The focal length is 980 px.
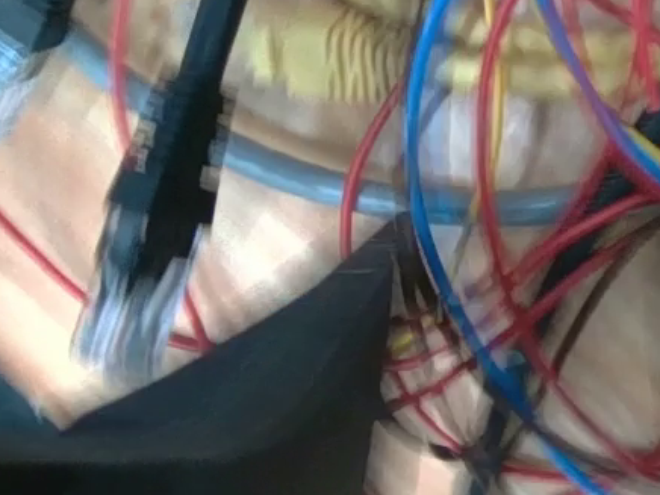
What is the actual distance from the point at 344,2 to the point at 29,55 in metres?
0.053

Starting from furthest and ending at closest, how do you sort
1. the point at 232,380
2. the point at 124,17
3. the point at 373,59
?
the point at 124,17 → the point at 373,59 → the point at 232,380

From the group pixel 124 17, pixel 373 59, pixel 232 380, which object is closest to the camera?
pixel 232 380

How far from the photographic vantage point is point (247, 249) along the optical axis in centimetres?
18.7

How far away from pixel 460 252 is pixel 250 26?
0.052 metres

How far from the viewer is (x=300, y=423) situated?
0.078m

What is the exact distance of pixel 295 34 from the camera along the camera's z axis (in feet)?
0.534

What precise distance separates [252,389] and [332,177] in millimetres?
92

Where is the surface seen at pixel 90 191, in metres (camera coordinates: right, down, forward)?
(-0.044, -0.011, 0.200)

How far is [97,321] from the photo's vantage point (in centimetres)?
15.2

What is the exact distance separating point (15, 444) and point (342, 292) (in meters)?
0.068

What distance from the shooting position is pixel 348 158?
0.172 metres

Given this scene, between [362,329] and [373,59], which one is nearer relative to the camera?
[362,329]

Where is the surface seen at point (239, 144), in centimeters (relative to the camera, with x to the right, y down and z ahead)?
(-1.5, -1.9, 18.2)

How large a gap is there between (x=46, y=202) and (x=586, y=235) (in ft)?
0.354

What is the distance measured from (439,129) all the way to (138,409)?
8.8 cm

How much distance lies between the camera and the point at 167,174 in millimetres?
148

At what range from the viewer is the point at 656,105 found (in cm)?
13.9

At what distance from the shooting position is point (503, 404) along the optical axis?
0.169 meters

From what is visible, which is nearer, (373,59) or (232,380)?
(232,380)

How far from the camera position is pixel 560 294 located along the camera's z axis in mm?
157

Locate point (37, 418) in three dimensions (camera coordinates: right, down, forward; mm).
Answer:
(-56, 33, 217)
